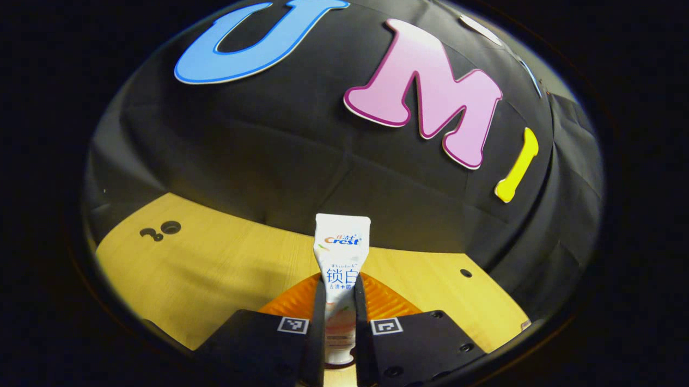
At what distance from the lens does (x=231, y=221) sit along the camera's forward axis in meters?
0.342

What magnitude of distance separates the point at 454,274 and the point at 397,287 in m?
0.245

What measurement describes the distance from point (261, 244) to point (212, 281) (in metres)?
0.147

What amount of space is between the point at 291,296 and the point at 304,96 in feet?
0.961

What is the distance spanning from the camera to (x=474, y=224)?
0.443 m

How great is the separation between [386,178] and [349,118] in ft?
0.478

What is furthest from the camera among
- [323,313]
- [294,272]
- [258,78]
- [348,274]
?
[294,272]

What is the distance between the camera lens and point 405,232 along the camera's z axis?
1.359ft

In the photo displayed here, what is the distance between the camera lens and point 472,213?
41.4cm

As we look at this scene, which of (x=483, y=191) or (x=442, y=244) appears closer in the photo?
(x=483, y=191)

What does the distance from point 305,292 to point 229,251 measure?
250 mm

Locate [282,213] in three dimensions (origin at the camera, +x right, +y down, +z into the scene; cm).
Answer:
(-13.2, 4.7, 35.4)

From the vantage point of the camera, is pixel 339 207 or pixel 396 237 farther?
pixel 396 237

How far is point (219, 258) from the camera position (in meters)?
0.231

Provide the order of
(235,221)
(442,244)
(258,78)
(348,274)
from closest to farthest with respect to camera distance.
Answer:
(348,274), (258,78), (235,221), (442,244)

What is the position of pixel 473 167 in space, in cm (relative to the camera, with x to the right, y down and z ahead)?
(30.7, -7.3, 33.1)

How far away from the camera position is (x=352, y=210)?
0.363 meters

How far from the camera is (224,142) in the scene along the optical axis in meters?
0.256

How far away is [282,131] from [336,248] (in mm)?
232

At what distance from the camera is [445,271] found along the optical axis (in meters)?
0.409

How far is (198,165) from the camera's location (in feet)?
0.885

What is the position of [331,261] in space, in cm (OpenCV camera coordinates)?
(-1.0, 6.2, 13.1)
